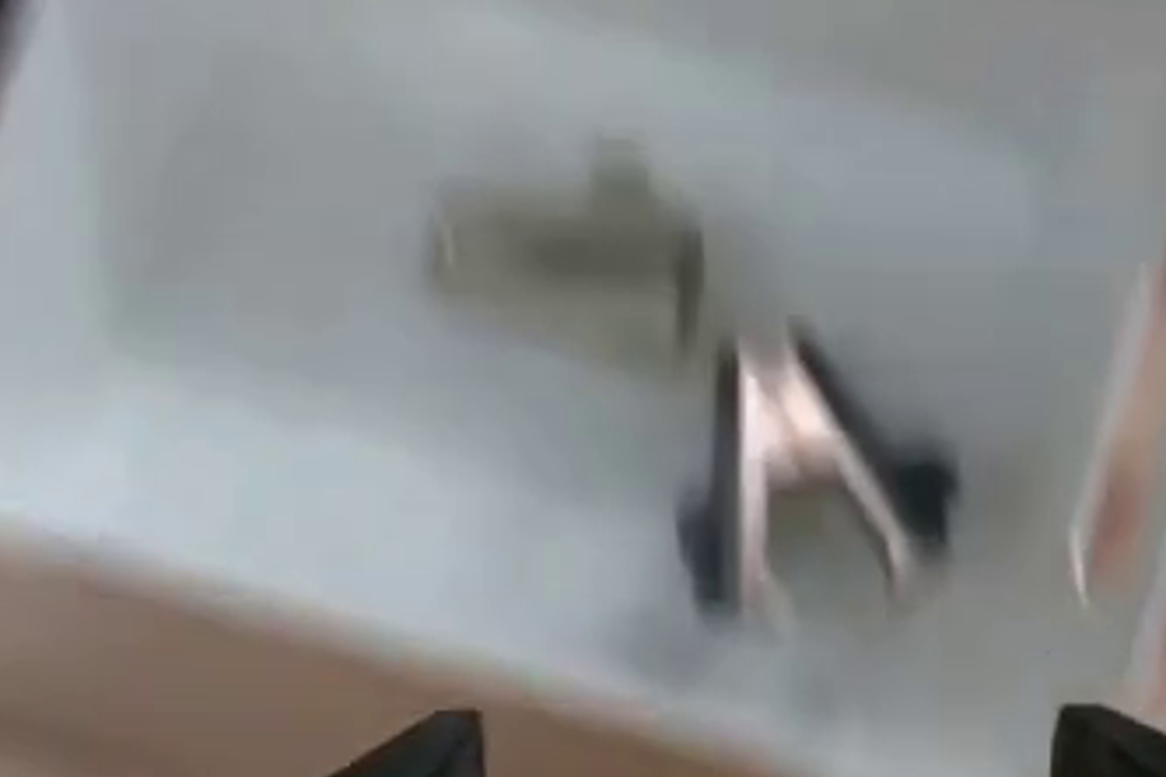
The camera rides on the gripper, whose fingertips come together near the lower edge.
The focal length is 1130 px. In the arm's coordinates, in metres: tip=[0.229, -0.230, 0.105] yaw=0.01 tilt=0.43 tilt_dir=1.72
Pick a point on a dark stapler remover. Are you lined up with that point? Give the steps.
Dark stapler remover: at (758, 453)
Spot straight below the gripper: (774, 693)
Offset right in the picture: about -0.004 m
Offset up in the picture: about 0.045 m
Picture right, in the arm's axes = (cos(yaw), sin(yaw)) = (cos(0.01), sin(0.01)) = (1.000, 0.010)
Picture up, in the arm's axes = (-sin(yaw), cos(yaw)) = (-0.010, 1.000)
Move = offset right * picture right + offset up * picture up = -0.004 * (1.000, 0.010) + 0.045 * (-0.010, 1.000) = (-0.004, 0.045) m
Goal = tip + move = (0.229, -0.230) + (-0.004, 0.045) = (0.225, -0.185) m
Length of the move = sqrt((-0.004)^2 + 0.045^2) = 0.045 m
Lined up (within 0.02 m)? 0.045 >= 0.02, so no
